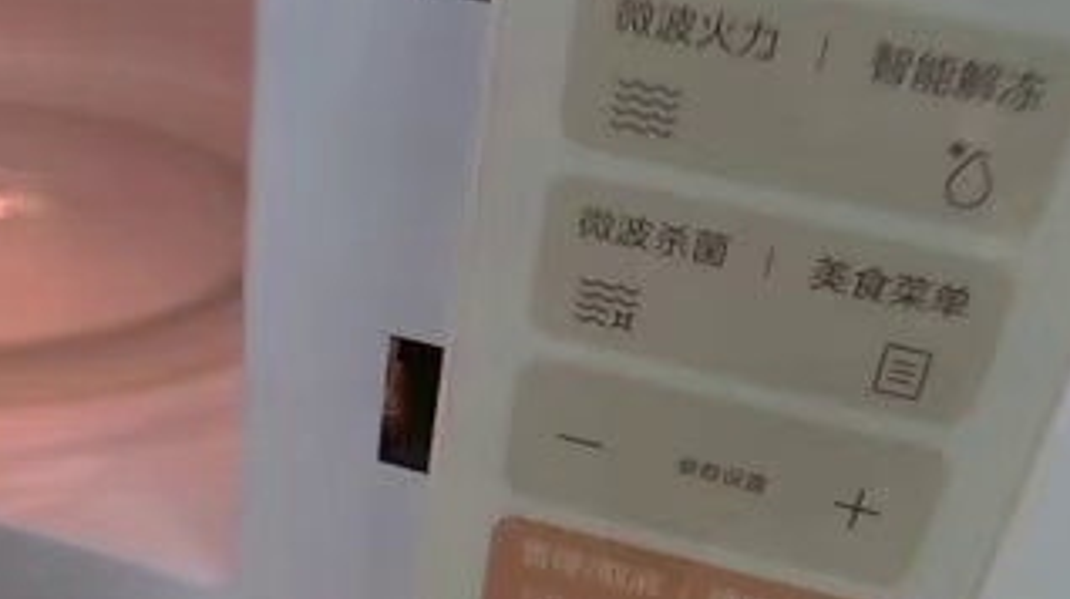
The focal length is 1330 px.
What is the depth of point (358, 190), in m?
0.177
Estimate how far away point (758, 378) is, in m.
0.175
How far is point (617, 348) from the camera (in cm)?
17.8
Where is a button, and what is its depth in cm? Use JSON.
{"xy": [701, 469], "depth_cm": 18.4}
